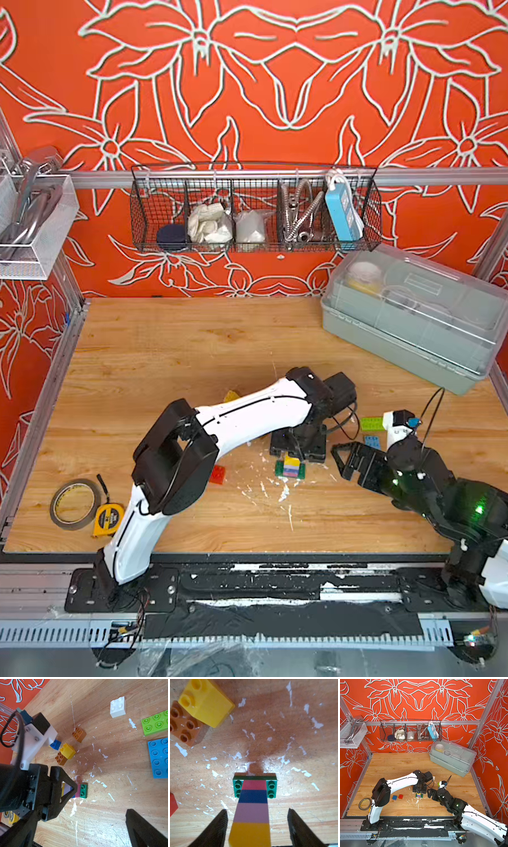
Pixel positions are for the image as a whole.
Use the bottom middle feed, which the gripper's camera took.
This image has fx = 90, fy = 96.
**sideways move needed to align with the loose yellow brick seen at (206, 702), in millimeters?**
left 44

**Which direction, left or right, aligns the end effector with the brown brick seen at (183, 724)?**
left

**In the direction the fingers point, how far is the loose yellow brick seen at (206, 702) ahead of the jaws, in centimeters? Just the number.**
3.3

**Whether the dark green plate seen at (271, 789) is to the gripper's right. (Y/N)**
Y

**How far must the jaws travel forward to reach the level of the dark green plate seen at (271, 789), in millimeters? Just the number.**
42

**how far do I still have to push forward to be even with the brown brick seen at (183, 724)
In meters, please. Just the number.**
0.040

